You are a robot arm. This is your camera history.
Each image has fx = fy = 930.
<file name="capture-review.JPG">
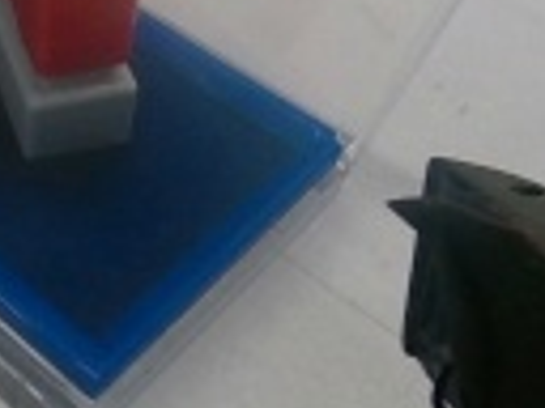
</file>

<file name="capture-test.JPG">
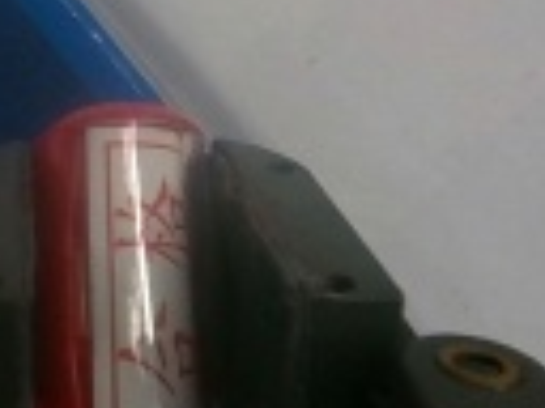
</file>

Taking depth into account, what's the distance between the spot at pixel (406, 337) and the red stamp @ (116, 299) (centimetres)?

about 2.7 cm

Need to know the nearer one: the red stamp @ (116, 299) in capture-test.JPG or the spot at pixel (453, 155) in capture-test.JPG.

the red stamp @ (116, 299) in capture-test.JPG

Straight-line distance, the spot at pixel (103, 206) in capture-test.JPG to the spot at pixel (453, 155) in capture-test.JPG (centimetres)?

about 10.9 cm

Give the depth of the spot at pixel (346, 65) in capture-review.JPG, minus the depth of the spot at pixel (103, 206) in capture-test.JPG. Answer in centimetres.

13.7 cm

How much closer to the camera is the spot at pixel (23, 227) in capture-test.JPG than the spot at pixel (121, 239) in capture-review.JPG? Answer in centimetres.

9.5 cm

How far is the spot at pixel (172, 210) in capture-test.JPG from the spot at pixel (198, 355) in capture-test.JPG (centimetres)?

about 1.5 cm

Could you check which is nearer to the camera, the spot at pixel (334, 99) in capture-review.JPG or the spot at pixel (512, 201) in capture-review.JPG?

the spot at pixel (512, 201) in capture-review.JPG

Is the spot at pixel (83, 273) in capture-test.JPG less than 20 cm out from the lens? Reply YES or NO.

YES

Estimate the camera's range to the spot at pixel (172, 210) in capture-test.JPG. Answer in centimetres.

about 9.5 cm

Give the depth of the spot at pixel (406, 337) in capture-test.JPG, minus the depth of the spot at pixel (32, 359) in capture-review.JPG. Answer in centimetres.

-8.5 cm

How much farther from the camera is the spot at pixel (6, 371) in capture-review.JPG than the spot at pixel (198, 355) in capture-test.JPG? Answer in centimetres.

8.2 cm

